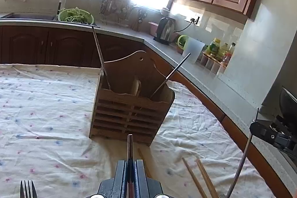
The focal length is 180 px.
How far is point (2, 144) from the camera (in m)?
0.278
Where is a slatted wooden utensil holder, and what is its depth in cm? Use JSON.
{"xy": [128, 117], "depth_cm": 35.5}
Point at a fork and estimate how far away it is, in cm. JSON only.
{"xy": [28, 194], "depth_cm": 22.3}
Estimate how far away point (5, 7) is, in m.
1.147
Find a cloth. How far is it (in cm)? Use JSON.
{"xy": [20, 126], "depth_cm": 32.8}
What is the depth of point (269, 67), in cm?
70.0
